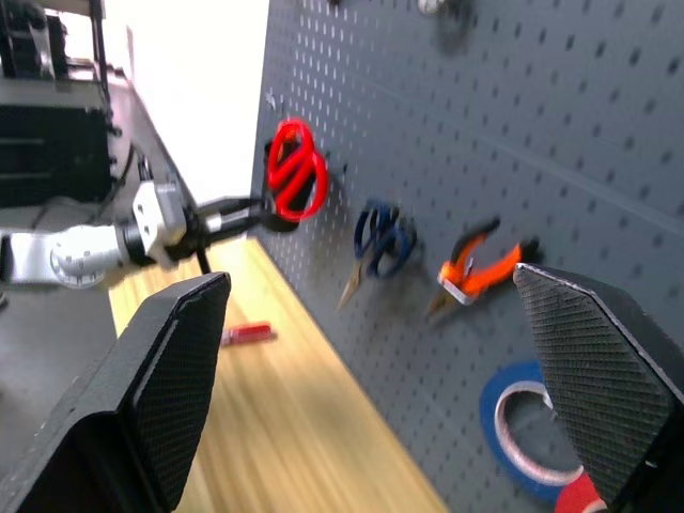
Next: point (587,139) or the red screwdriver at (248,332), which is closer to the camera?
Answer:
Point (587,139).
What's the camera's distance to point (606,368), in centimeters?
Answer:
~7.2 cm.
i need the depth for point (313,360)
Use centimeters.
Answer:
~63.4 cm.
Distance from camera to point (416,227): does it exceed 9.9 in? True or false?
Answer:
True.
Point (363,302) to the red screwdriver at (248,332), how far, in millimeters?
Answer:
~193 mm.
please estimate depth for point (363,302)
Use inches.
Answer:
~23.6 in.
